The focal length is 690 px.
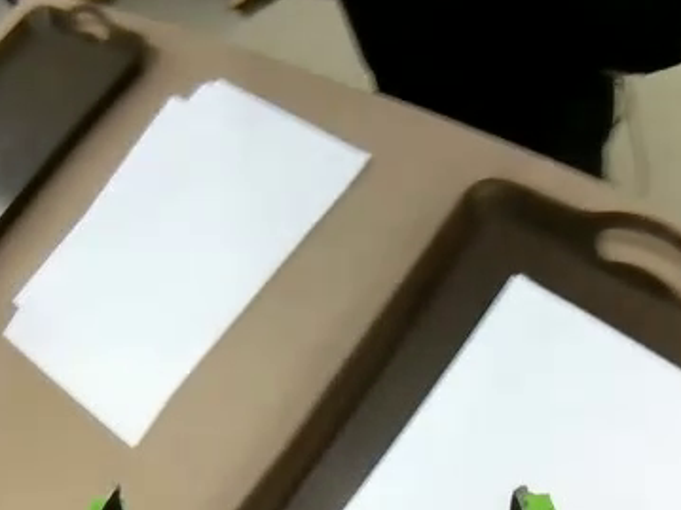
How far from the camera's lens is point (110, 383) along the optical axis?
1.776 feet

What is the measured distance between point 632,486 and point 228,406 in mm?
292

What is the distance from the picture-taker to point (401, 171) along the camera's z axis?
0.557 metres

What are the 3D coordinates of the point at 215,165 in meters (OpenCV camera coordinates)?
(-0.115, -0.083, 0.622)

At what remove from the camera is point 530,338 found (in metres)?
0.451

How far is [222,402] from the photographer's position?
502 mm

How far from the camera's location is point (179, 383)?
1.714 ft

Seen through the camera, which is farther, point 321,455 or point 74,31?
point 74,31

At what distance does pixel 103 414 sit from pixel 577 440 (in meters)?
0.368

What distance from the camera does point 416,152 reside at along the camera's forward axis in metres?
0.563

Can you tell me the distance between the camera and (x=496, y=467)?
416 millimetres

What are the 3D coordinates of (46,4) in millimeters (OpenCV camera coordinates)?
(-396, -349, 836)

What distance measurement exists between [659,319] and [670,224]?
0.065 meters

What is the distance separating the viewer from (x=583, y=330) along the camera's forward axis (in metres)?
0.442

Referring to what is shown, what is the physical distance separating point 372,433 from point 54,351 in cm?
30.8

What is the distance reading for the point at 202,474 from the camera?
18.81 inches

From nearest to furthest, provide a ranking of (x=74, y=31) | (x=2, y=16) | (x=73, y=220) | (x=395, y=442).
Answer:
(x=395, y=442), (x=73, y=220), (x=74, y=31), (x=2, y=16)

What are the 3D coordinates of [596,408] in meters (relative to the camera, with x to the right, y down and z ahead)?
(0.166, 0.097, 0.414)

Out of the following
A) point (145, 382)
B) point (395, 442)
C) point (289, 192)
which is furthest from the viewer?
point (289, 192)

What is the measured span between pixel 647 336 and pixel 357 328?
0.207m

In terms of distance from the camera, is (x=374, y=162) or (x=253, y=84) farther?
(x=253, y=84)

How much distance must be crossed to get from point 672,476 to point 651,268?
145 mm

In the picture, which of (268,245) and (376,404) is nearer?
(376,404)
